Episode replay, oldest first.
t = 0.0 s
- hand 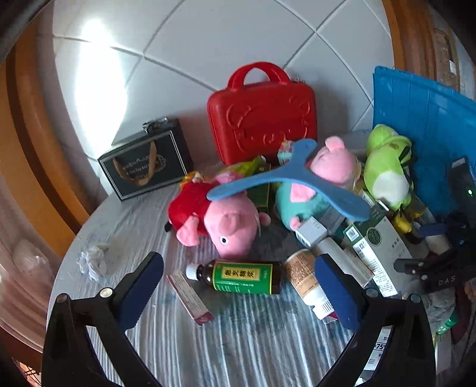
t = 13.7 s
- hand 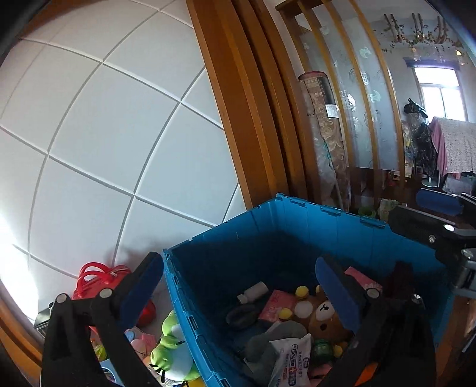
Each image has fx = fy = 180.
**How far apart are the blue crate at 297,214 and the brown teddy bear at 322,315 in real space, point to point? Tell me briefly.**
About 0.301 metres apart.

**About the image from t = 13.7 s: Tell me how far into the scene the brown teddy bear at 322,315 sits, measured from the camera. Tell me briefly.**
Maybe 0.284 metres.

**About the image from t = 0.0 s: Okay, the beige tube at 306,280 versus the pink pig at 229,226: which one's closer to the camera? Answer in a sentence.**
It's the beige tube.

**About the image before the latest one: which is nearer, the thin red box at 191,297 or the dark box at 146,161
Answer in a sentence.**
The thin red box sits closer.

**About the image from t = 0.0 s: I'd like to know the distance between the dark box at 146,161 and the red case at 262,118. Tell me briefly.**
Looks like 0.350 metres.

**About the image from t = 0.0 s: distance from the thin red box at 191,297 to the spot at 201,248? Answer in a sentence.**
I get 0.113 metres.

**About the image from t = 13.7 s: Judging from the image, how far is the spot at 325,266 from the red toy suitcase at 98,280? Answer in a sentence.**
My estimate is 0.700 metres.

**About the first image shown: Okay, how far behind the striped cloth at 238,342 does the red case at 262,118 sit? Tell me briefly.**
Just about 0.219 metres.

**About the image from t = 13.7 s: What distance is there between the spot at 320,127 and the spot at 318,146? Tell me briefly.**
Close to 0.144 metres.

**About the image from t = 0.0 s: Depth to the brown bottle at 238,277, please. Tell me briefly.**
Looks like 0.241 metres.

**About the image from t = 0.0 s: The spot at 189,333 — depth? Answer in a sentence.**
The depth is 0.221 metres.

